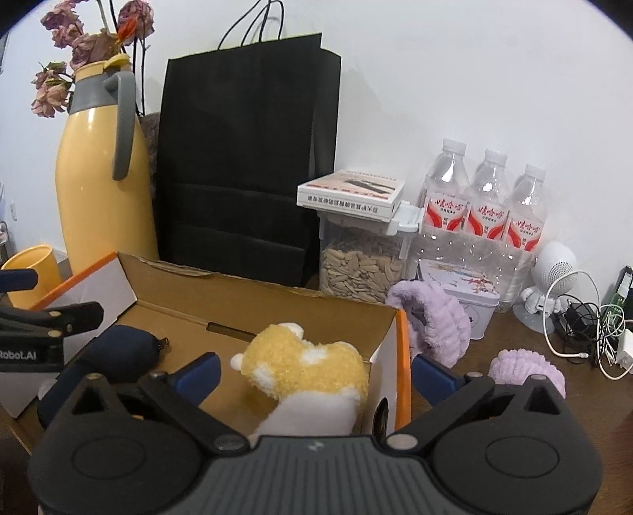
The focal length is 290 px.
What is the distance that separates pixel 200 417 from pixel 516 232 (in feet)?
1.367

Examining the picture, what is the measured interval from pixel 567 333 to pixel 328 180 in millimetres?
429

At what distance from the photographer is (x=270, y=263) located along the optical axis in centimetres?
38.2

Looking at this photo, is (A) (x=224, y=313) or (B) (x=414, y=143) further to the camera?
(B) (x=414, y=143)

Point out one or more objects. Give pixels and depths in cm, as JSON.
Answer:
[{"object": "pouch", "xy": [118, 348], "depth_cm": 21.8}, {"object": "box", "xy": [237, 296], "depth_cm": 27.7}]

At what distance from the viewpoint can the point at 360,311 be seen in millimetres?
254

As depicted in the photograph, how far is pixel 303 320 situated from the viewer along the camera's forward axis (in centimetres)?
27.1

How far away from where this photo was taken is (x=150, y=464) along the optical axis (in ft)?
0.141

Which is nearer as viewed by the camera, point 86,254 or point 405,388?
point 405,388

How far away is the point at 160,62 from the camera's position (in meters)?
0.386

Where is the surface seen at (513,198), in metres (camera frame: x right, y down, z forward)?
(0.275, -0.123, 0.334)

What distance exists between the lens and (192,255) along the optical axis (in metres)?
0.422

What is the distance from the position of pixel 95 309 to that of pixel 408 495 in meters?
0.194

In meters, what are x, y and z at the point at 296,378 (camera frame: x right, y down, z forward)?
(-0.015, 0.064, 0.197)

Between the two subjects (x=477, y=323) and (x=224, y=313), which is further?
(x=477, y=323)

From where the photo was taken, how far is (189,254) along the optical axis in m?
0.423

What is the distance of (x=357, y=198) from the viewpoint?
273 millimetres

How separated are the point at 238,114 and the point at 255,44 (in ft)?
0.315
